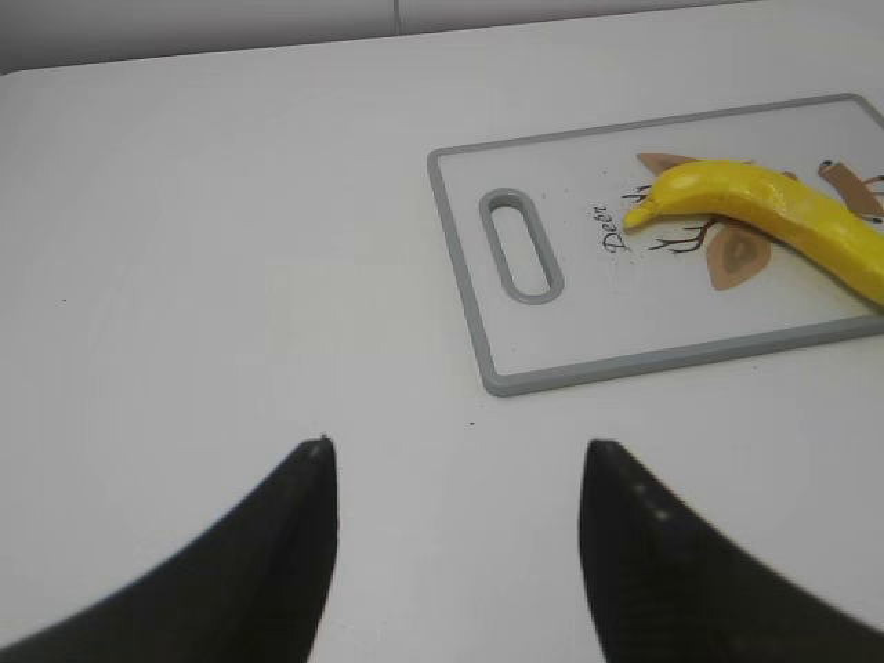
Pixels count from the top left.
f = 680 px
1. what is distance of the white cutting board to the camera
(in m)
~0.427 m.
